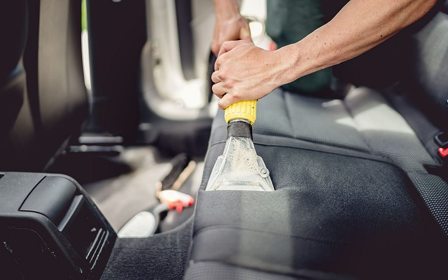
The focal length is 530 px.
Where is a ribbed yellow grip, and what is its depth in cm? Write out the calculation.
Pixel: (241, 111)
Edge pixels: (224, 113), (256, 109)
Apparent size = sqrt((256 - 224)**2 + (113 - 109)**2) = 32 px
True size ~ 5.0 cm
Depth = focal length * true size / apparent size = 530 * 5.0 / 32 = 82.8 cm
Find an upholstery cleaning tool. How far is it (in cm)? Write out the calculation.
Pixel: (240, 154)
Edge pixels: (239, 189), (242, 101)
Apparent size = sqrt((242 - 239)**2 + (189 - 101)**2) = 88 px
True size ~ 12.9 cm
Depth = focal length * true size / apparent size = 530 * 12.9 / 88 = 77.7 cm
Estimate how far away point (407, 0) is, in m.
0.78
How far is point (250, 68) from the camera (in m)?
0.83
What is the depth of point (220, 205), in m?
0.71
